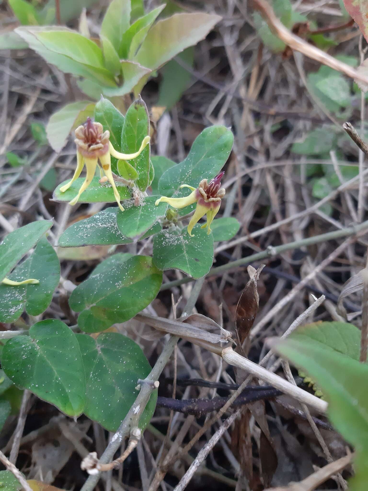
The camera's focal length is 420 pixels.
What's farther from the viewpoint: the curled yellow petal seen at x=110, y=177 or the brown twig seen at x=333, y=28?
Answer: the brown twig
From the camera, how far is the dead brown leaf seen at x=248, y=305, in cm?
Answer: 14.2 centimetres
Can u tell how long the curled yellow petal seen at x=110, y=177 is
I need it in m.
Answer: 0.016 metres
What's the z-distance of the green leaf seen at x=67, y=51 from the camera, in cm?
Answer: 17.8 centimetres
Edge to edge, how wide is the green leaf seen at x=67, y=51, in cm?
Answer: 1.8 centimetres
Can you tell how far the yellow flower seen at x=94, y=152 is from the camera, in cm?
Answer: 11.3 centimetres
